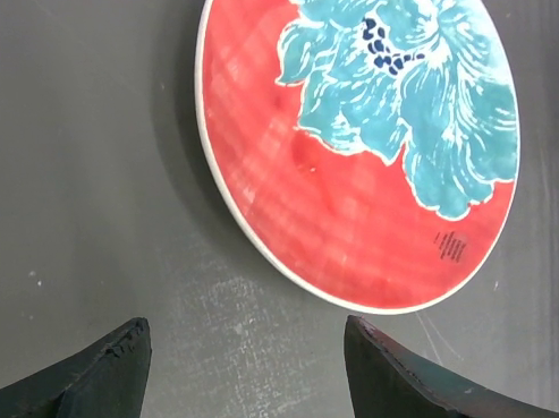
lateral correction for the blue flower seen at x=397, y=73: Right.
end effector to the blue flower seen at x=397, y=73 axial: 17.9 cm.
